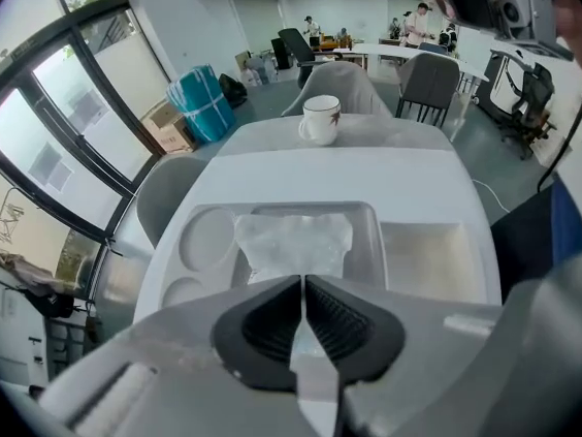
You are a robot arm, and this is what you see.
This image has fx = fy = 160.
Teleop here, how wide is the white mug so I can set the jaws?
[A] 1.8cm
[B] 3.5cm
[C] 6.8cm
[D] 13.3cm
C
Calculate the distance from the plain shallow box at (432, 258) to the white mug at (321, 120).
[A] 19.7cm
[B] 29.4cm
[C] 43.7cm
[D] 13.3cm
B
What's nearer the camera in this picture, the plain shallow box or the white mug?
[A] the white mug
[B] the plain shallow box
B
From the camera, how far is the white table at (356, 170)?
[A] 27.6cm
[B] 18.9cm
A
